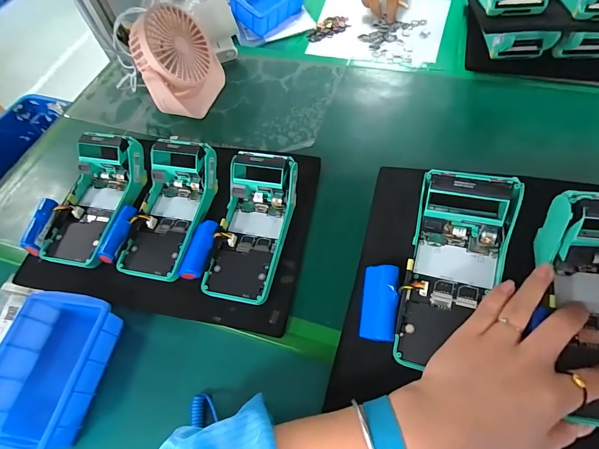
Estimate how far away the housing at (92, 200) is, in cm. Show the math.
Edge pixels: (123, 135), (75, 266)
Actual span ≈ 17.7 cm
Apparent span = √((123 - 75)² + (266 - 135)²) = 140 px
Focal length ≈ 340 px
Distance from the camera = focal length · actual span / apparent span = 340 · 17.7 / 140 = 43.0 cm
